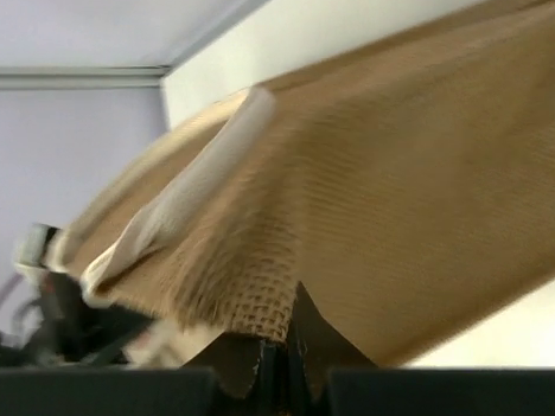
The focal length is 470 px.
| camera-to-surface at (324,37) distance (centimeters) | 44.5 |
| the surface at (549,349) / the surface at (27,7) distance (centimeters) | 58.3 |
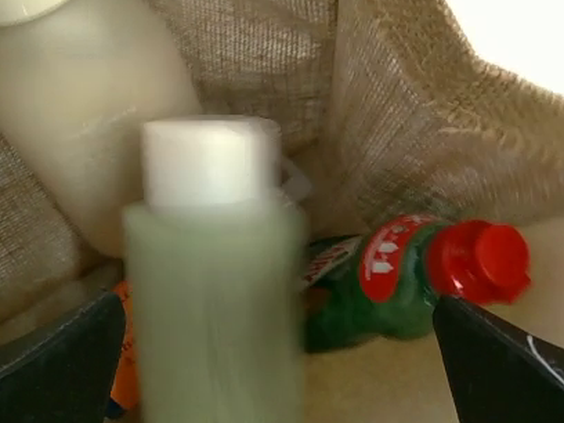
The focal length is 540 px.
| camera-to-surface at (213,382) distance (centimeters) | 18.9 |
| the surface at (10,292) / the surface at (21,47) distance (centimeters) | 16.0 |
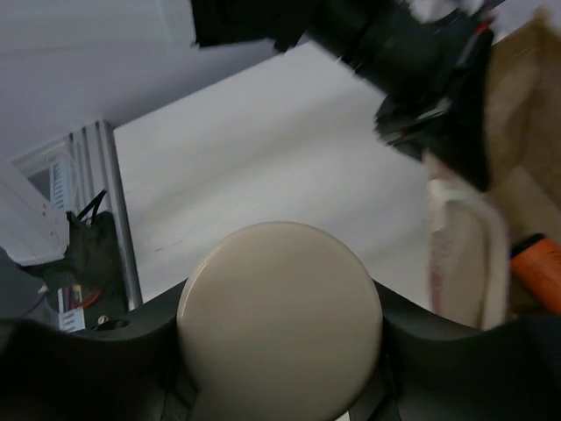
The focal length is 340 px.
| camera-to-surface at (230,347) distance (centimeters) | 7.5 |
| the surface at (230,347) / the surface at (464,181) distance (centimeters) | 25.6 |
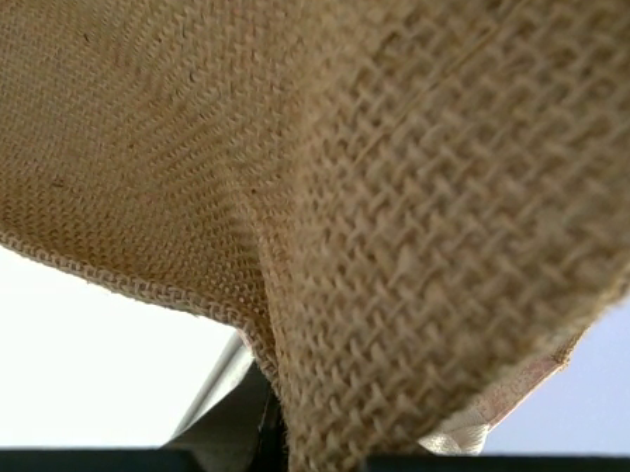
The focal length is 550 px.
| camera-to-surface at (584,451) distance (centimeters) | 76.4 |
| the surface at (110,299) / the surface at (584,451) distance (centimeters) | 71.6 |
